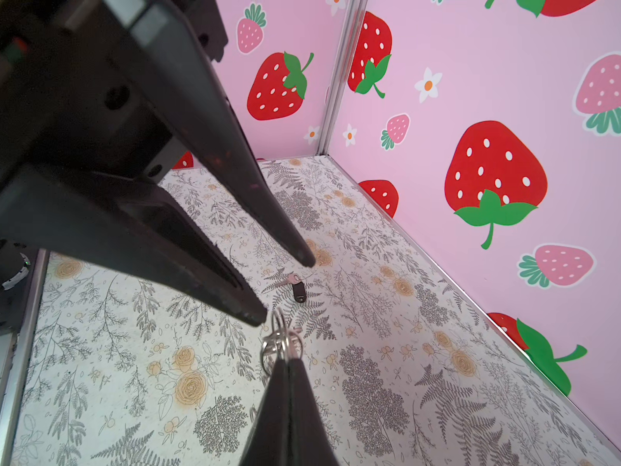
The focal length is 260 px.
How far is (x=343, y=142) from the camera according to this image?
846 mm

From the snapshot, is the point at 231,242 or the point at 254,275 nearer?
the point at 254,275

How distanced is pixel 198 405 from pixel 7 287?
0.34 m

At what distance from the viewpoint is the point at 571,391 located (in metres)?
0.48

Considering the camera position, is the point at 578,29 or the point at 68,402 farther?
the point at 578,29

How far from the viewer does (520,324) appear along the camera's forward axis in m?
0.53

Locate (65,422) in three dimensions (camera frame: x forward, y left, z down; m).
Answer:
(0.285, 0.285, 0.207)

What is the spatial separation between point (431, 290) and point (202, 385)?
0.45 meters

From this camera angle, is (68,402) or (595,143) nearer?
(68,402)

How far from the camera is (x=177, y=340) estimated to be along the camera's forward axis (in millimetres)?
374

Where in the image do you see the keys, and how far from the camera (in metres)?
(296, 287), 0.481 metres

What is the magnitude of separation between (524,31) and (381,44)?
30.8 centimetres

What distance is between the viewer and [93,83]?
0.06m

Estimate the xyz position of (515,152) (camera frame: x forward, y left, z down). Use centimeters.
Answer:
(48.1, -35.4, -13.2)

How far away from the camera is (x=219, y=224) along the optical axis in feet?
1.82

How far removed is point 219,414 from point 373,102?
73.2 cm

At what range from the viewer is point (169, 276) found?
0.08 metres

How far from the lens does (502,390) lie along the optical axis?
443 millimetres
